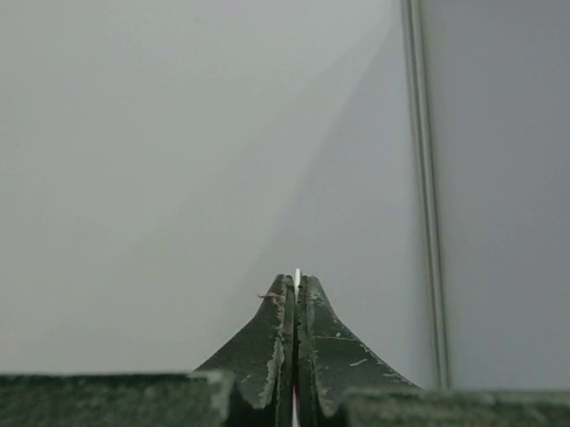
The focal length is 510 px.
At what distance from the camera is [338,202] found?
91.7 cm

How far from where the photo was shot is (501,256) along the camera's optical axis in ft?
3.20

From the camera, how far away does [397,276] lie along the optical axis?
101.7cm

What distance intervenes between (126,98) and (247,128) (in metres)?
0.19

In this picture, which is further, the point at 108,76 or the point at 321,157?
the point at 321,157

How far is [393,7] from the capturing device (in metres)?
0.94

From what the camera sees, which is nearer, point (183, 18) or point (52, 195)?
point (52, 195)

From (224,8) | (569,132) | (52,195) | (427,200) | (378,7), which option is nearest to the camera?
(52,195)

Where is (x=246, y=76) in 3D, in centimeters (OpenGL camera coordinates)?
(-6.0, 21.3, -79.3)

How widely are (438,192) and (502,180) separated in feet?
0.48

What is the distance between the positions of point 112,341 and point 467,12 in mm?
811

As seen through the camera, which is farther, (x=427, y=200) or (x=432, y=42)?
(x=427, y=200)

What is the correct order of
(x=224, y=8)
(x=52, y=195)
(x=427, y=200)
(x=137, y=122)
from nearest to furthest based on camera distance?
(x=52, y=195), (x=137, y=122), (x=224, y=8), (x=427, y=200)

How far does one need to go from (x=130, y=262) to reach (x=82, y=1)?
352 mm

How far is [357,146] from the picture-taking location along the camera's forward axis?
3.047 feet

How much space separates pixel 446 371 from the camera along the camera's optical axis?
1.15 m

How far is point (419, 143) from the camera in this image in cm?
101.4

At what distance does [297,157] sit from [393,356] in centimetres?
78.4

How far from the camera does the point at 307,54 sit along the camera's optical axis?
84.9 cm

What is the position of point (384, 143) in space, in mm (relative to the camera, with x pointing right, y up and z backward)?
(190, 133, -962)

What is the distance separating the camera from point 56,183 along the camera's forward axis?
2.181ft

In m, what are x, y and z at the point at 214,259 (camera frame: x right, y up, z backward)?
(-0.109, -0.072, -0.794)

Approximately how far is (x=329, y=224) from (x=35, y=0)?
0.56 meters
